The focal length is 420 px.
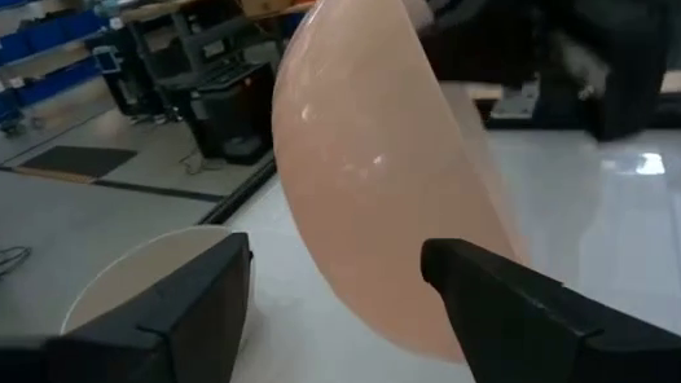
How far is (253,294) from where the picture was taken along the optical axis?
41.8 centimetres

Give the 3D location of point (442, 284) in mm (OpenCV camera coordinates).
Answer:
(26, 23, 108)

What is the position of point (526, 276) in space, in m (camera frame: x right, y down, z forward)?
(0.035, 0.016, 0.082)

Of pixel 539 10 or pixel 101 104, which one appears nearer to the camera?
pixel 539 10

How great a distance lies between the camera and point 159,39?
3640 mm

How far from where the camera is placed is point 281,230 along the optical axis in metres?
0.504

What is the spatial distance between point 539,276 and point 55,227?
3.200 metres

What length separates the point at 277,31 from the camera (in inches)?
162.81

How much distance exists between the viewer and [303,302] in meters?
0.396

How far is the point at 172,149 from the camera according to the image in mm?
3358

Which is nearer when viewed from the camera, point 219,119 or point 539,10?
point 539,10

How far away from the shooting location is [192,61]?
11.297ft

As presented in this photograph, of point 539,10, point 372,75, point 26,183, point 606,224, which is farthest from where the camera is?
point 26,183

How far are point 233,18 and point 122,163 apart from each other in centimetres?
156.8

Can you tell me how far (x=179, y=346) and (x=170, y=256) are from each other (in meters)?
0.399

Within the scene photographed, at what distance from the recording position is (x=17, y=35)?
14.469 feet

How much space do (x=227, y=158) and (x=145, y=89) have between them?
1.632 meters

